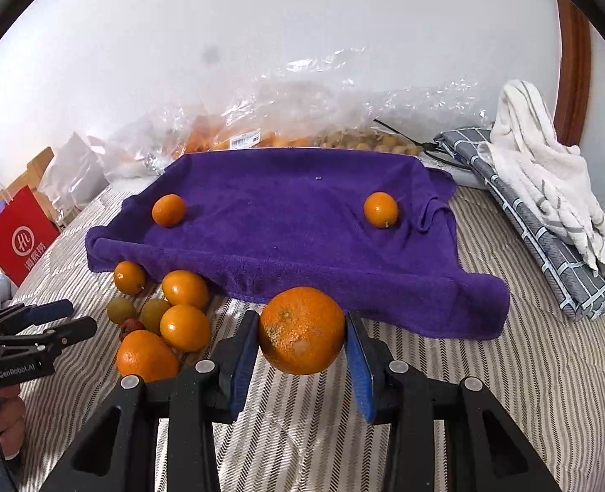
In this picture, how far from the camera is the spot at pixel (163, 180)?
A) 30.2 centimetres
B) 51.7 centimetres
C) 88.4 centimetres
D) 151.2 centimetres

A)

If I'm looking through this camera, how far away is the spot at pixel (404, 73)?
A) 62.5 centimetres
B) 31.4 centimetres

B)

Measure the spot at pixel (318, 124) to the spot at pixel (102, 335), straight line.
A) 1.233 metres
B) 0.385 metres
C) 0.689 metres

B)

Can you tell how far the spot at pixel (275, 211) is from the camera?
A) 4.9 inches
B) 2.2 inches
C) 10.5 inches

C)

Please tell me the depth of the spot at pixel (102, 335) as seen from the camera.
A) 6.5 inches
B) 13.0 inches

A)

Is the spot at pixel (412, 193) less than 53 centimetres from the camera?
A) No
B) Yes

B)

